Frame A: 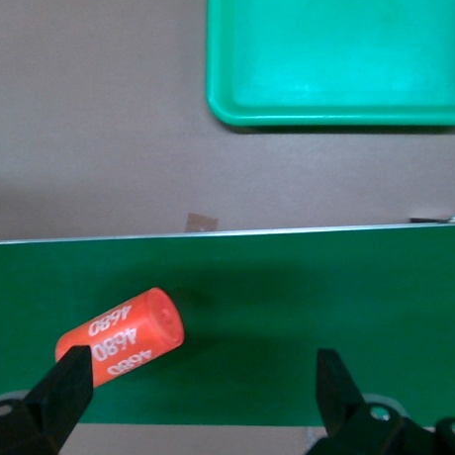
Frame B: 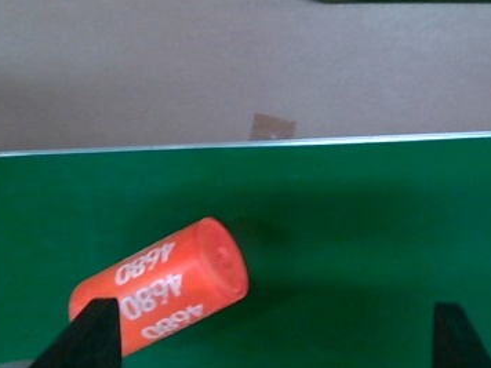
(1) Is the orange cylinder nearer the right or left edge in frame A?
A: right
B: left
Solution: B: left
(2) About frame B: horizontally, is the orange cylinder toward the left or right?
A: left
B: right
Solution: A: left
